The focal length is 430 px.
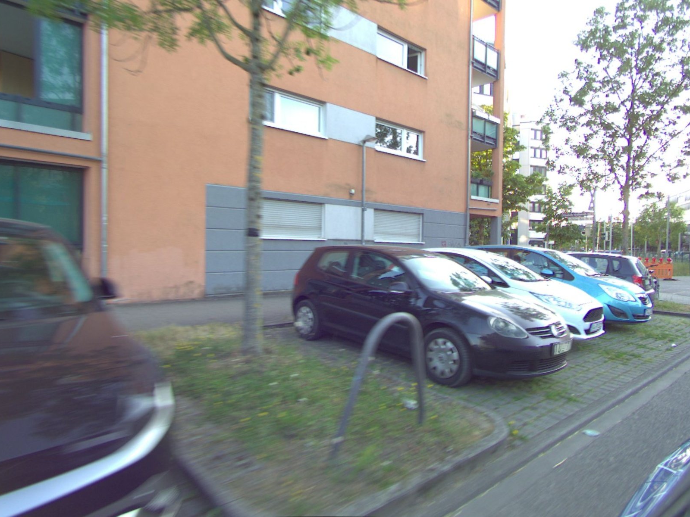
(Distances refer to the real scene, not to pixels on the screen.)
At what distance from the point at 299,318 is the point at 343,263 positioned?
119 cm

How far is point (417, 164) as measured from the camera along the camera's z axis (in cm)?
1486

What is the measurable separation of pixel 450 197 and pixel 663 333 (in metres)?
8.96

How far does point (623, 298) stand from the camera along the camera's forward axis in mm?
8143

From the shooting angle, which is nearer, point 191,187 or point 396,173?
point 191,187

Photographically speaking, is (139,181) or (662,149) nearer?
(139,181)

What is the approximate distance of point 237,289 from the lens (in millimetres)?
10399

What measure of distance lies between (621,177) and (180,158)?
13.4 m

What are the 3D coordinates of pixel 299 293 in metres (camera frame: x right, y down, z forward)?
(-0.73, 0.54, 6.73)

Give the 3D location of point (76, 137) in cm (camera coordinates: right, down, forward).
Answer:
(-516, -224, 801)

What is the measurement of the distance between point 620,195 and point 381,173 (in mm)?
7554

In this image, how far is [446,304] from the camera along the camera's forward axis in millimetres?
4741

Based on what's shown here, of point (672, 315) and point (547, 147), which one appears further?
point (547, 147)

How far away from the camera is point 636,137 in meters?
12.0

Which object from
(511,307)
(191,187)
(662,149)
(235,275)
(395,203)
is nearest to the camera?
(511,307)

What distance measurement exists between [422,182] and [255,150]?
11.2 meters

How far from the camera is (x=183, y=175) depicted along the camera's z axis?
9.45 meters

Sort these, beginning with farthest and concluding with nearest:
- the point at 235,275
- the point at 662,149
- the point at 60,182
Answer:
the point at 662,149, the point at 235,275, the point at 60,182

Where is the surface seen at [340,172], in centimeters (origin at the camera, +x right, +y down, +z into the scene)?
(-13, -243, 1254)

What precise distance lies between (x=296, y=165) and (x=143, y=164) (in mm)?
3939

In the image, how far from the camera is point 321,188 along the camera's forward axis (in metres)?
12.1

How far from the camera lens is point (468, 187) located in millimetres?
16905

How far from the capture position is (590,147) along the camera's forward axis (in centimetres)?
1539
